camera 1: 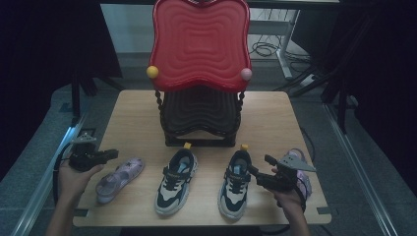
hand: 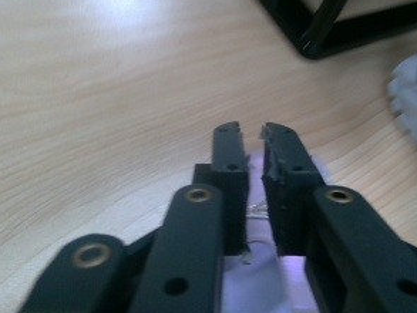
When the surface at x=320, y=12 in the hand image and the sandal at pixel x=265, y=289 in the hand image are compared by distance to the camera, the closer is the sandal at pixel x=265, y=289 in the hand image.
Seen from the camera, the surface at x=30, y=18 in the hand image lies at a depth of 23.8 centimeters.
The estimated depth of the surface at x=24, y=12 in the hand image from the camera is 24.1 centimeters.
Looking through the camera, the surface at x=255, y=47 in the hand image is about 25.8 centimeters away.
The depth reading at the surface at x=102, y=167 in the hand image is 19.3 centimeters.
